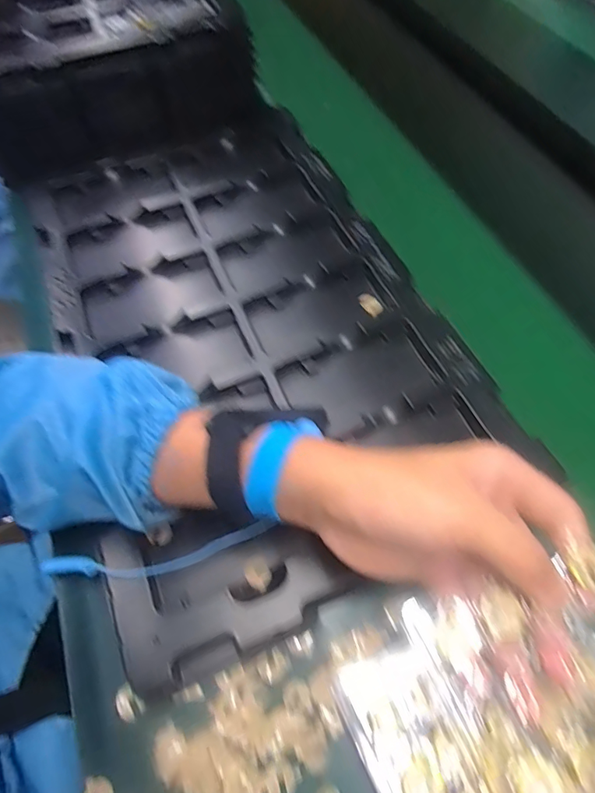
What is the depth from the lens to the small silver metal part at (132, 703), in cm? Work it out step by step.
Opposite edges: (119, 688), (142, 714)
Real size across the line of sight ≈ 2.2 cm
Size in the image = √((142 - 119)² + (714 - 688)²) = 35 px
Focal length ≈ 470 px
Distance from the camera = focal length · real size / size in the image = 470 · 2.2 / 35 = 29.5 cm
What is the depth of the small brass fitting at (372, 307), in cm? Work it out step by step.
Opposite edges: (361, 294), (379, 314)
Real size across the line of sight ≈ 2.6 cm
Size in the image = √((379 - 361)² + (314 - 294)²) = 27 px
Distance from the camera = focal length · real size / size in the image = 470 · 2.6 / 27 = 45.3 cm
